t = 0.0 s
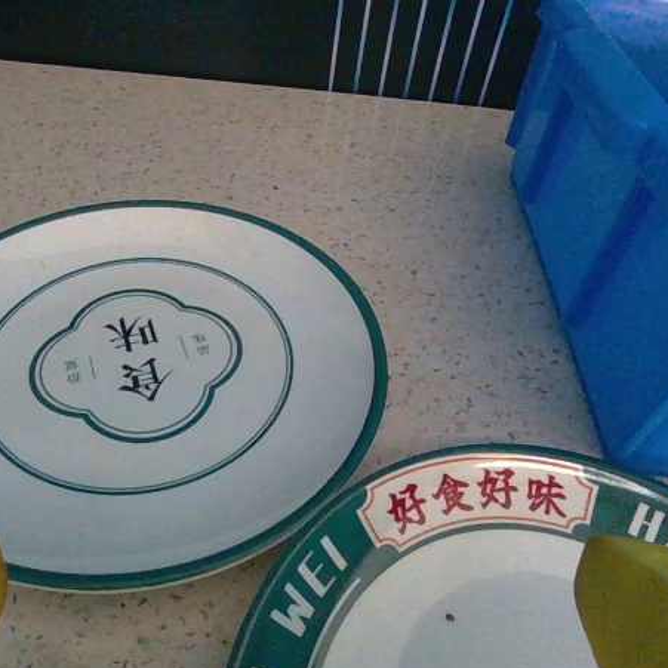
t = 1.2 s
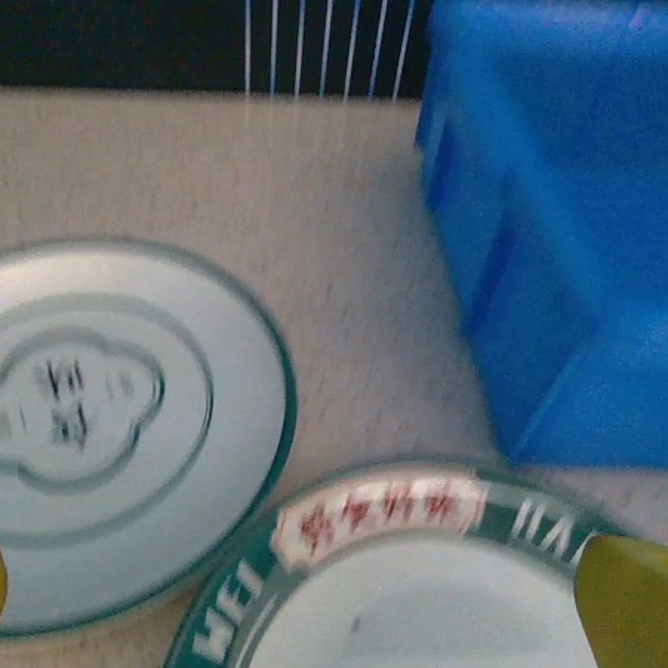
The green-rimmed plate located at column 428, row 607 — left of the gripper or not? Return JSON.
{"result": false}
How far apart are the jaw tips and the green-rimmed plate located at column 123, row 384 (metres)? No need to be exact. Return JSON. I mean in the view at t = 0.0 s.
{"result_m": 0.14}
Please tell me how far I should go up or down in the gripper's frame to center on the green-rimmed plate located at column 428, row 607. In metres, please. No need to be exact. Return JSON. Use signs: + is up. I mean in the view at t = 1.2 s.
{"up_m": -0.09}
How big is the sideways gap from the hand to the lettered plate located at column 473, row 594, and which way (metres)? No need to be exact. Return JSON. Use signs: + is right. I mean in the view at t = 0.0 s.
{"right_m": 0.05}
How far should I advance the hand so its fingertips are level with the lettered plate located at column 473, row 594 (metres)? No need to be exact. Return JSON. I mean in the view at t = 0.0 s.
{"result_m": 0.05}
